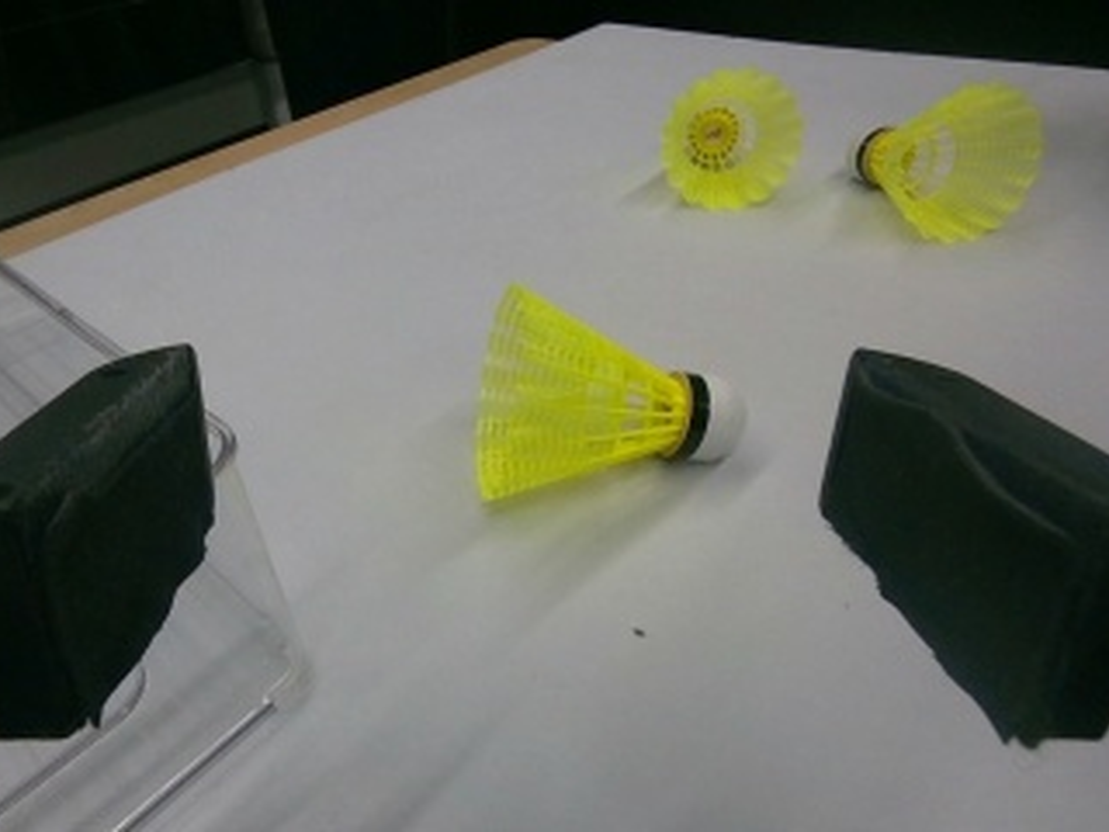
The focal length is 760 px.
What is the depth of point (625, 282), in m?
0.328
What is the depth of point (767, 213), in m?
0.370
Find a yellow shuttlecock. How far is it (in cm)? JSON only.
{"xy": [951, 164], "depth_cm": 33.9}
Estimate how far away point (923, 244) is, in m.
0.332
